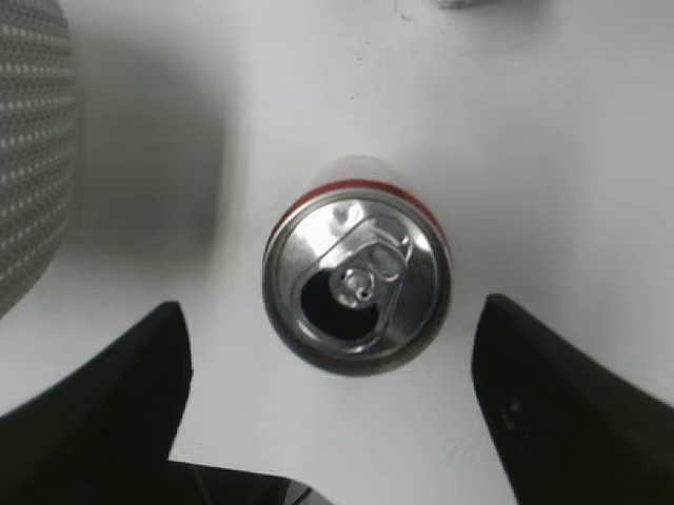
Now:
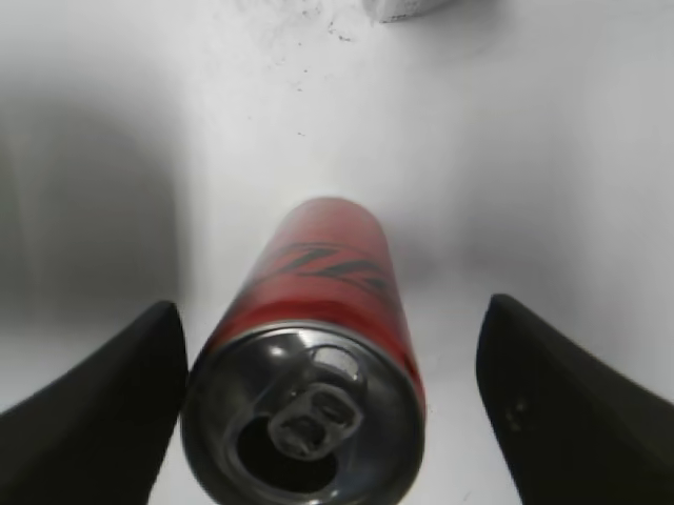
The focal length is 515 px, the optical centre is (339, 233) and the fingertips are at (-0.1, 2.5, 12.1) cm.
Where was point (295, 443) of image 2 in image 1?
[349, 292]
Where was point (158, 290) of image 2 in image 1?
[196, 225]
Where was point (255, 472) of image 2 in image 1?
[312, 320]
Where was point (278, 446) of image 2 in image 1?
[334, 295]
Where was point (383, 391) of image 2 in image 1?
[424, 257]
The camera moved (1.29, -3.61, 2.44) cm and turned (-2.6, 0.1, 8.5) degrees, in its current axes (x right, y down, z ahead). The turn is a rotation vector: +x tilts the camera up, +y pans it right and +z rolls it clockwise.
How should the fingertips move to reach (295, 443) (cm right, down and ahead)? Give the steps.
Same point in image 1: (349, 292)
Lens distortion: small
Without the rotation = (349, 292) rotated by (2.6, -0.1, -8.5) degrees = (355, 266)
Disparity in y = 266 - 443 = -177 px
Pixels from centre = 266 - 233 = 33 px
Depth = (focal length * move down - pixels from centre * move ahead) / disparity = (515 * (-3.61) - 33 * 2.44) / (-177) = (-1859.15 - 80.52) / (-177) = -1939.67 / (-177) = 11.0 cm
Right of the camera = (x - centre x) * depth / focal length = (295 - 339) * 11.0 / 515 = -0.9 cm
Down from the camera = (y - centre y) * depth / focal length = (443 - 233) * 11.0 / 515 = 4.5 cm
From the fingertips = (right, down, depth) - fingertips = (-0.9, 4.5, 11.0) - (-0.1, 2.5, 12.1) = (-0.8, 2.0, -1.1) cm
Is that point where the fingertips would close? maybe
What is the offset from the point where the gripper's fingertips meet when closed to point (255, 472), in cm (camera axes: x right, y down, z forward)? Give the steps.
Same point in image 1: (312, 320)
Lens distortion: small
Without the rotation = (312, 320) rotated by (2.6, -0.1, -8.5) degrees = (323, 299)
Disparity in y = 299 - 472 = -173 px
Pixels from centre = 299 - 233 = 66 px
Depth = (focal length * move down - pixels from centre * move ahead) / disparity = (515 * (-3.61) - 66 * 2.44) / (-173) = (-1859.15 - 161.04) / (-173) = -2020.19 / (-173) = 11.7 cm
Right of the camera = (x - centre x) * depth / focal length = (255 - 339) * 11.7 / 515 = -1.9 cm
Down from the camera = (y - centre y) * depth / focal length = (472 - 233) * 11.7 / 515 = 5.4 cm
From the fingertips = (right, down, depth) - fingertips = (-1.9, 5.4, 11.7) - (-0.1, 2.5, 12.1) = (-1.8, 2.9, -0.4) cm
Is that point where the fingertips would close? no
